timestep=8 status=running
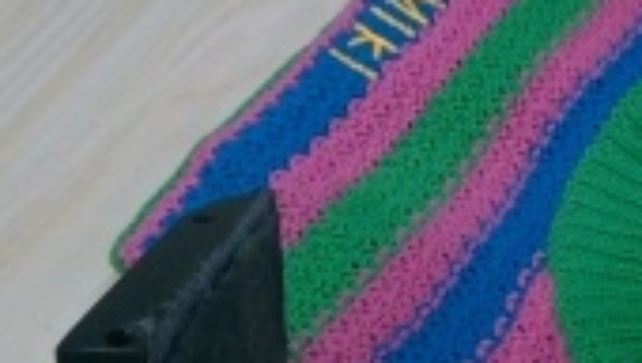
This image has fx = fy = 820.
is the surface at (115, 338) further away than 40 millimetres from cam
Yes
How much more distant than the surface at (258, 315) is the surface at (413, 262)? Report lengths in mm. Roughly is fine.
How much farther the surface at (413, 262) is than the surface at (258, 315) from the camera: 79 millimetres.
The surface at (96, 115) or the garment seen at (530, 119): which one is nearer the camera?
Of the garment seen at (530, 119) and the surface at (96, 115), the one nearer the lens is the garment seen at (530, 119).
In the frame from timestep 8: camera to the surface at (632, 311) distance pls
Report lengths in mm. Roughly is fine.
The estimated depth of the surface at (632, 311) from the camera is 157 millimetres.
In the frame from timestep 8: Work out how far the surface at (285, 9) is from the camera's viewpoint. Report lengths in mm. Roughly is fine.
Along the camera's viewing axis, the surface at (285, 9) is 251 millimetres out.
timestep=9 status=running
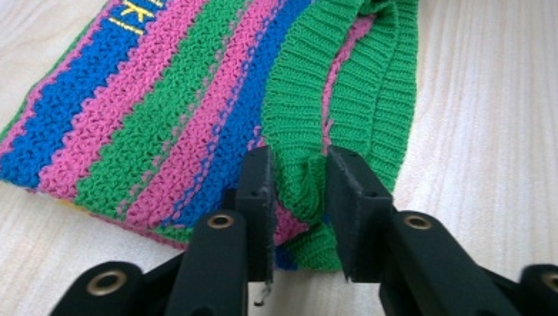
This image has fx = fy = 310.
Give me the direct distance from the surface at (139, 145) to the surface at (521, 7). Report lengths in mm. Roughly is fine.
From the surface at (139, 145) to the surface at (521, 7) it is 196 millimetres.
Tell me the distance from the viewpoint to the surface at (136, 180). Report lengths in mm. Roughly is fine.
The distance from the camera to the surface at (136, 180) is 89 millimetres.
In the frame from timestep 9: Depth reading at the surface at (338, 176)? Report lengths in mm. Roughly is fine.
The z-distance from the camera to the surface at (338, 176) is 86 millimetres.
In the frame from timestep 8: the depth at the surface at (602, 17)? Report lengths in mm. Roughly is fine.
The camera sees the surface at (602, 17) at a depth of 204 millimetres.
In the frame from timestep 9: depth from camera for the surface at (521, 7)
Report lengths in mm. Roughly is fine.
Relative to the camera, the surface at (521, 7) sits at a depth of 161 millimetres.
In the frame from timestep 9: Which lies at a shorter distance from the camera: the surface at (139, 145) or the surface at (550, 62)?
Of the surface at (139, 145) and the surface at (550, 62), the one in front from the camera's view is the surface at (139, 145).
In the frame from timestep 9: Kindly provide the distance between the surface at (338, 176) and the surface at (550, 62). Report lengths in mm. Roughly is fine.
Straight-line distance, the surface at (338, 176) to the surface at (550, 62): 139 millimetres.
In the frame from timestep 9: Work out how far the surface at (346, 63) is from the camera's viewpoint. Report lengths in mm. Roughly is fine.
From the lens, the surface at (346, 63) is about 126 millimetres away.
